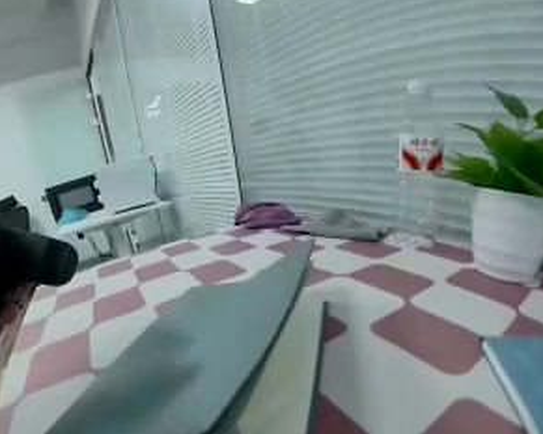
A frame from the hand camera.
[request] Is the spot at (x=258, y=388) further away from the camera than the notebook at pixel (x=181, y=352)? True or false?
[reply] false
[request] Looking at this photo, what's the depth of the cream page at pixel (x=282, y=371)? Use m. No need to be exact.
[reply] About 0.16 metres.
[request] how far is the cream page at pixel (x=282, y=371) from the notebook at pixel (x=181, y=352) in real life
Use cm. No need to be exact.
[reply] Estimated: 7 centimetres.
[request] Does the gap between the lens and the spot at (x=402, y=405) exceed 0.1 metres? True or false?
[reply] true
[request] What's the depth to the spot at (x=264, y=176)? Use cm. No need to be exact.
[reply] It's about 83 centimetres away.
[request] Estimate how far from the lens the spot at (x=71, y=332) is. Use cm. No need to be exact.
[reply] 24 centimetres.
